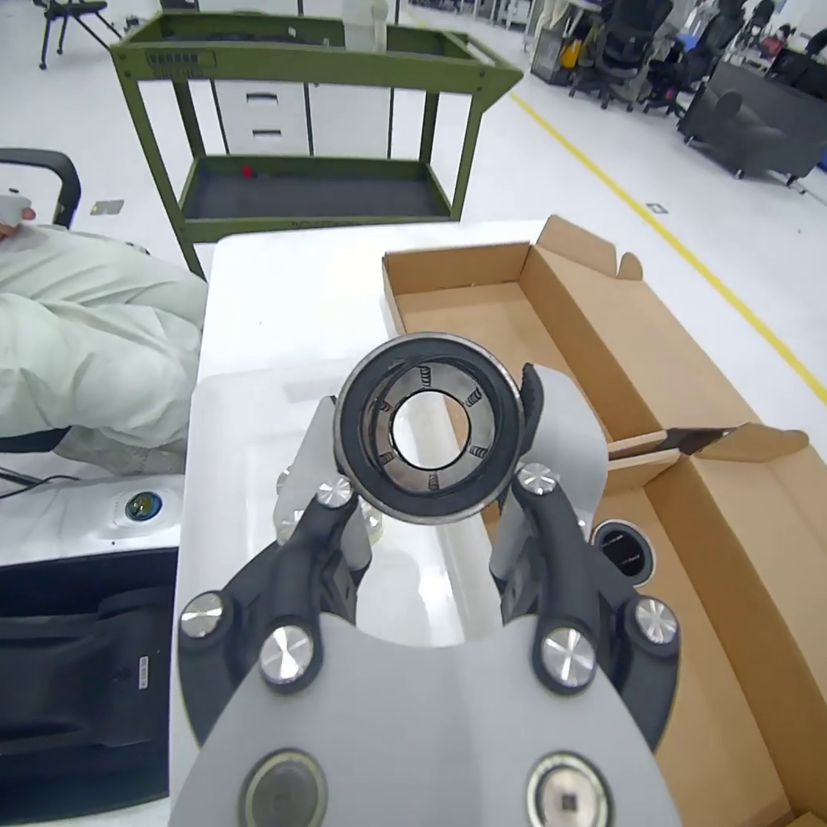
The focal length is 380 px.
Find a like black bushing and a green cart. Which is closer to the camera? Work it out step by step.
Like black bushing: at (620, 551), depth ≈ 29.9 cm
Green cart: at (322, 67), depth ≈ 63.0 cm
Comparison: 29.9 < 63.0
Closer to the camera: like black bushing
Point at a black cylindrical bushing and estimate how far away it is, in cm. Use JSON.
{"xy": [430, 427], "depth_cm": 35.5}
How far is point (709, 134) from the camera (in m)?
3.05
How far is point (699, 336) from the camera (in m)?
1.53
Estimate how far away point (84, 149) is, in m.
1.76
